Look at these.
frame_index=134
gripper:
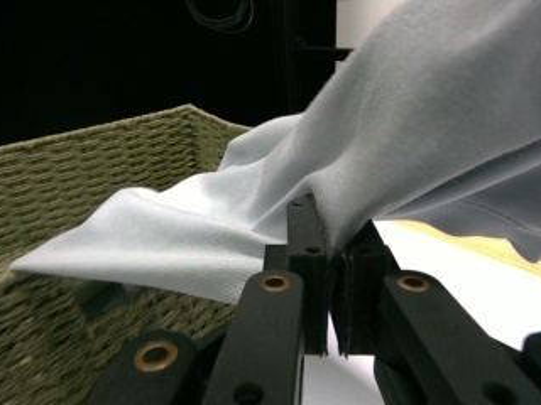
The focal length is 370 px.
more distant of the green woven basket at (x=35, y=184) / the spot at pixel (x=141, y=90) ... The spot at pixel (x=141, y=90).
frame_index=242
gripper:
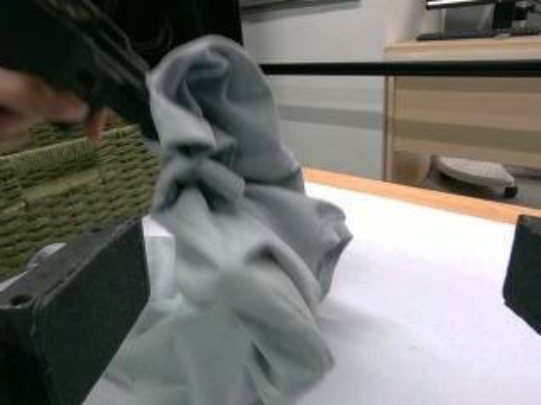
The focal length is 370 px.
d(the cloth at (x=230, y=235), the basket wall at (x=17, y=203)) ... 290 millimeters.
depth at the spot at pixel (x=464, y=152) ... 1342 millimeters.
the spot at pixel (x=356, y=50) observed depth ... 1420 millimeters.
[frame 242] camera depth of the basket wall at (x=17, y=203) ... 384 millimeters.
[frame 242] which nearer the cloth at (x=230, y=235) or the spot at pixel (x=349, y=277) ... The cloth at (x=230, y=235).
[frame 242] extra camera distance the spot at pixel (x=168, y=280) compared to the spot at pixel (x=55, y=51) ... 125 millimeters.
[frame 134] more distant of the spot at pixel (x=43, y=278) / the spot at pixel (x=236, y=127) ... The spot at pixel (x=236, y=127).
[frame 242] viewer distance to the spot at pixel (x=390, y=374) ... 234 millimeters.
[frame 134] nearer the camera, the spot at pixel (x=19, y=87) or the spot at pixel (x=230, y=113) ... The spot at pixel (x=19, y=87).
